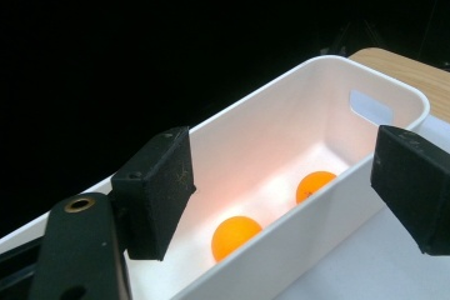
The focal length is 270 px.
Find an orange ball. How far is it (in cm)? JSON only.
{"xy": [239, 228], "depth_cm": 19.7}
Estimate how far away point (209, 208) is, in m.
0.233
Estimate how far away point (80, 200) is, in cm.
7.0
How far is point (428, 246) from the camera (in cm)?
7.8
